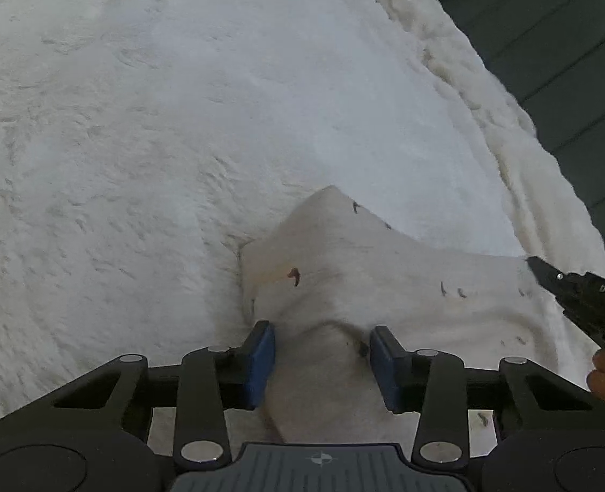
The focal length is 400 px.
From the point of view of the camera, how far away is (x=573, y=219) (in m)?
0.620

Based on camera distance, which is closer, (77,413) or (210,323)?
(77,413)

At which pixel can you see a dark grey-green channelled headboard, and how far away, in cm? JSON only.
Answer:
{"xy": [603, 85], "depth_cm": 81.5}

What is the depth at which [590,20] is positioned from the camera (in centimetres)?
82.0

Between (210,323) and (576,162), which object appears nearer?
(210,323)

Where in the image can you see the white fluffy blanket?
[121,74]

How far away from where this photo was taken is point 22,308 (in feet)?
0.356

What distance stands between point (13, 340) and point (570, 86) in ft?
4.127

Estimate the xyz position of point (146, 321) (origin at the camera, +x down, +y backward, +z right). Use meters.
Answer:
(0.029, -0.142, -0.059)

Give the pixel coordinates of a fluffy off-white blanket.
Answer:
[121,101]

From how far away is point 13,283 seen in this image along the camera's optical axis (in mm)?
110

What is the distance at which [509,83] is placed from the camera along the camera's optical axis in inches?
40.46

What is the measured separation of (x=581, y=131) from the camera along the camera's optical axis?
87.3cm

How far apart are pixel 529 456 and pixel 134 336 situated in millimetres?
129

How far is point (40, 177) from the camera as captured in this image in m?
0.132

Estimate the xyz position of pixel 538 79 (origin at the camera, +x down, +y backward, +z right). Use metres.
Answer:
(-0.487, -0.960, 0.691)

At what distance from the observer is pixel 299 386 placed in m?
0.133

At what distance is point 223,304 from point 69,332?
6.9 centimetres

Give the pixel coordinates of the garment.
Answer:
(389,283)
